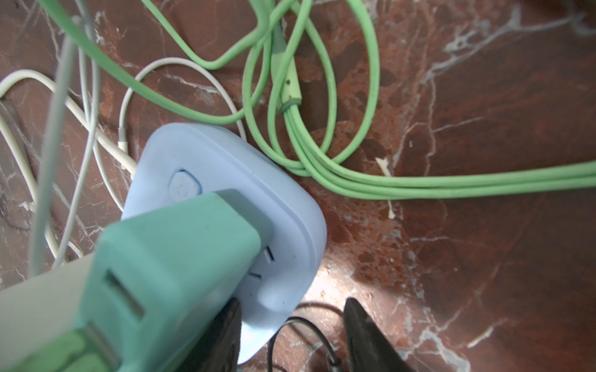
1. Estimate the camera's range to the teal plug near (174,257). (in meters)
0.050 meters
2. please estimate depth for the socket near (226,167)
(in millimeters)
85 millimeters
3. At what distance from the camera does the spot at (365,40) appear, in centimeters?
8.9 centimeters
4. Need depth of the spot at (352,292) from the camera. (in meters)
0.109 meters
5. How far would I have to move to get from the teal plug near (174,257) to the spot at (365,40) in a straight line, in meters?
0.103 meters
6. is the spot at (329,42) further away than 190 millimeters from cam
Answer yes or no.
no
